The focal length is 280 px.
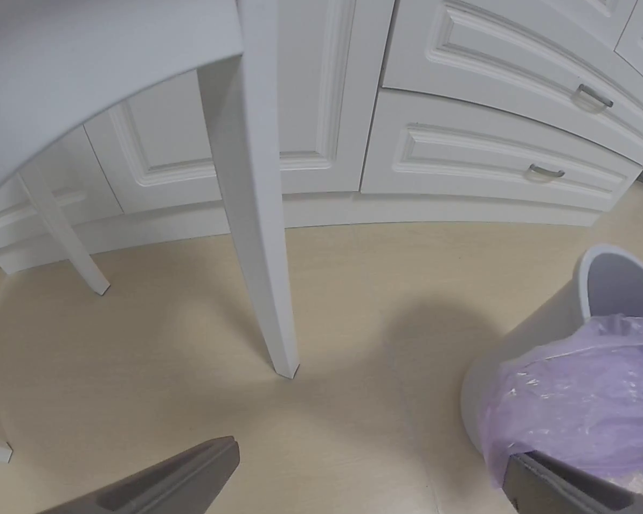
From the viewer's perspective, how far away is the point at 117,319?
400 millimetres

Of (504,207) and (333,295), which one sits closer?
(333,295)

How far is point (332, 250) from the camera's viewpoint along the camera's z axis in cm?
51.0

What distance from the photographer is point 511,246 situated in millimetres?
550

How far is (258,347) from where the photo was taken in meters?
0.378

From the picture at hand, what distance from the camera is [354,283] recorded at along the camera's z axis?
462mm

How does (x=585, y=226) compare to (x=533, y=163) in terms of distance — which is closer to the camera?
(x=533, y=163)

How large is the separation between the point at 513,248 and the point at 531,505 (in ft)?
2.074

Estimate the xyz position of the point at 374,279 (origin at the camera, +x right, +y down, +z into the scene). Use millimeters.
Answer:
(89, 38, 469)

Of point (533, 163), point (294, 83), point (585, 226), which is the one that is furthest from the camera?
point (585, 226)

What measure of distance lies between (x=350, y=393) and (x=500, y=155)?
0.487 m

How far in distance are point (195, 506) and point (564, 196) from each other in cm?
82.3

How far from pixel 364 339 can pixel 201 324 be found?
246mm

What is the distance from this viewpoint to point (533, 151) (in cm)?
44.0

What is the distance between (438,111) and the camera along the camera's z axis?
1.255 ft

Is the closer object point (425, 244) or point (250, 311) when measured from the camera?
point (250, 311)

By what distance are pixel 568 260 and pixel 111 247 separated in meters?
1.024

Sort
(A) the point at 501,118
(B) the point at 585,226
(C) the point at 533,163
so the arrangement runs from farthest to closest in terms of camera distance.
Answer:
(B) the point at 585,226, (C) the point at 533,163, (A) the point at 501,118

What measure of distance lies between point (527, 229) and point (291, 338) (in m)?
0.655

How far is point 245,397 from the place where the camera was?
32.9 centimetres

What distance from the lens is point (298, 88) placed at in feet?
1.133

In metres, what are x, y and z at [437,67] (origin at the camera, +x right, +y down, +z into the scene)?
(0.146, -0.265, 0.329)

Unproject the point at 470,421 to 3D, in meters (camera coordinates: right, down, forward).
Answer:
(0.197, 0.216, 0.296)
